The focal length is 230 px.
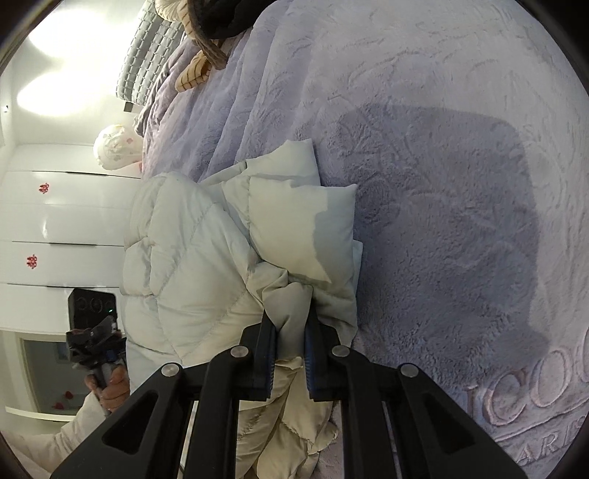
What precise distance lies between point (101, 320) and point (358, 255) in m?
0.338

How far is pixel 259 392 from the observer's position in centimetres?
6.4

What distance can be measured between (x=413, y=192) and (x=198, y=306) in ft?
0.440

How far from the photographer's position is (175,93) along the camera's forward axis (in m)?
0.682

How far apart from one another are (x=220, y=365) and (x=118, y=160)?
7.101 ft

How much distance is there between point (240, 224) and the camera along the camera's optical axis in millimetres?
136

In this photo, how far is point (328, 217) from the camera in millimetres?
110

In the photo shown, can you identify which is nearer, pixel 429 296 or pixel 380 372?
pixel 380 372

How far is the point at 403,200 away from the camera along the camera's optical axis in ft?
0.357

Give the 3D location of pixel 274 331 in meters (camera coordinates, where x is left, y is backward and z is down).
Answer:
(0.007, -0.092, 0.033)

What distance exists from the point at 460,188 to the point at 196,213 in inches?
6.01

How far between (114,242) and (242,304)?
203.0 centimetres

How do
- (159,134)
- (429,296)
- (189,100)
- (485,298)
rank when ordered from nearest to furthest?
(485,298), (429,296), (189,100), (159,134)

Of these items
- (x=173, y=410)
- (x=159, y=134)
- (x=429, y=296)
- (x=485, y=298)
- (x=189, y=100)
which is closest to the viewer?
(x=173, y=410)

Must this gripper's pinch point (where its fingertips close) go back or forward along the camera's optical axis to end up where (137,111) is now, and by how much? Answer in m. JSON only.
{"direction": "forward", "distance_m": 1.206}

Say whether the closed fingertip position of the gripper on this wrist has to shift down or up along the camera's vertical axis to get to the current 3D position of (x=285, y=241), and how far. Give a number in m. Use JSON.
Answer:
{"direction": "up", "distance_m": 0.042}

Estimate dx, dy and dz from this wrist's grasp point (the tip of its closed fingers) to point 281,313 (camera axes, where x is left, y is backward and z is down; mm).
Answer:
(5, 30, -10)

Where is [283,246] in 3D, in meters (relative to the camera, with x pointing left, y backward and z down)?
(0.004, -0.119, -0.003)

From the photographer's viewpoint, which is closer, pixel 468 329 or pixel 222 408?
pixel 222 408

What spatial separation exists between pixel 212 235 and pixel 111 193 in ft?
7.116

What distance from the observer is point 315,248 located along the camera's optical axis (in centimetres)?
10.9

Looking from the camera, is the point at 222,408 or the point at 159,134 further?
the point at 159,134

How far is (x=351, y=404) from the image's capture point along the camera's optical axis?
0.170ft

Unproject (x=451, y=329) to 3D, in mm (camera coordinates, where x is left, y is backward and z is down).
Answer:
(-77, -85, 37)

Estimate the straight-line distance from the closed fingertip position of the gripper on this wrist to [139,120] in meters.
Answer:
1.511

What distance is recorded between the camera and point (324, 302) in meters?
0.108

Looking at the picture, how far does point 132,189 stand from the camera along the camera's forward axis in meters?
1.687
